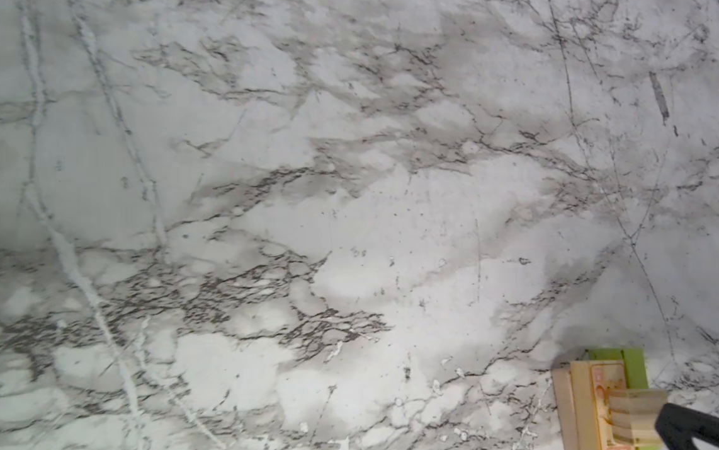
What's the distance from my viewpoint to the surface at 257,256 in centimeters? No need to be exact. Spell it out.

Twenty-five centimetres.

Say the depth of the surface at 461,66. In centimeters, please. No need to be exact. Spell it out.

Thirty-three centimetres.

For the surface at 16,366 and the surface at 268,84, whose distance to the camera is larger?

The surface at 268,84.

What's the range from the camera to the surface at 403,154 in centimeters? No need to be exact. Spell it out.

Thirty centimetres.

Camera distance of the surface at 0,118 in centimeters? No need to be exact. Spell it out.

Twenty-three centimetres.

